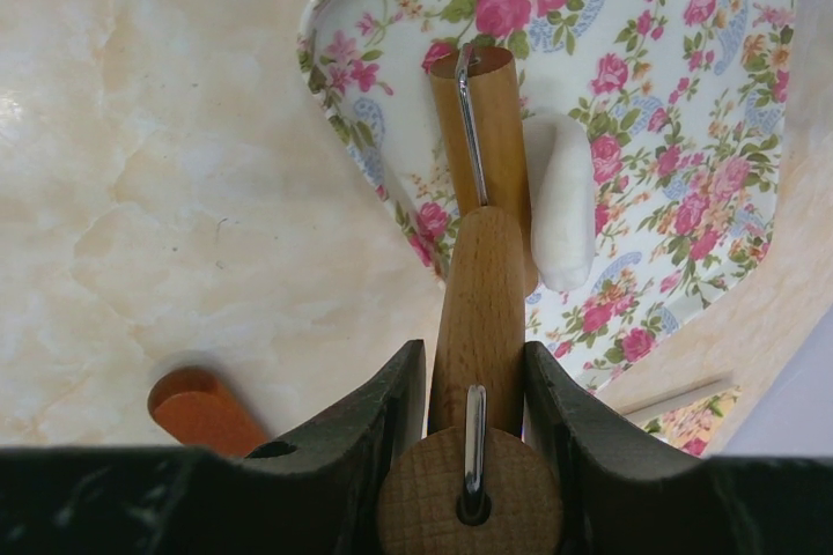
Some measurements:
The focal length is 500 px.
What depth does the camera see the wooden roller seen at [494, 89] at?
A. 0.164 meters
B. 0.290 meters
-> A
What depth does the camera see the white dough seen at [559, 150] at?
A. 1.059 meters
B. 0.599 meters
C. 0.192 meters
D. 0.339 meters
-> C
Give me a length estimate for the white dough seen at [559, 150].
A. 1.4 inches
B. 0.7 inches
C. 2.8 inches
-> C
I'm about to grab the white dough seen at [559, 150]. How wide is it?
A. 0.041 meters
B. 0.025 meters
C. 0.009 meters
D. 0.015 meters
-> B
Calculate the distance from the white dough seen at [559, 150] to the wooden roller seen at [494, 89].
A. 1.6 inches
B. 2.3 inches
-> A
